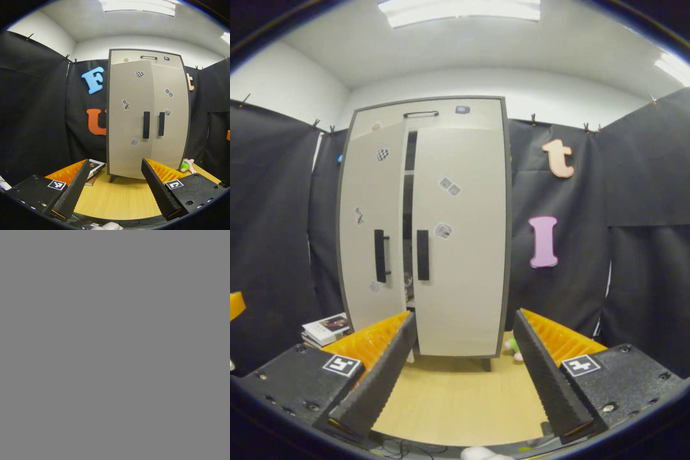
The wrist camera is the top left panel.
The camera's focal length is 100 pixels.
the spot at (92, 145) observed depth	104.0 centimeters.
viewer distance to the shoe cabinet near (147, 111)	46.5 centimeters.
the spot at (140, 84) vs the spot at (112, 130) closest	The spot at (140, 84).
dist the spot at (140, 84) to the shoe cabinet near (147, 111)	15.9 centimeters.
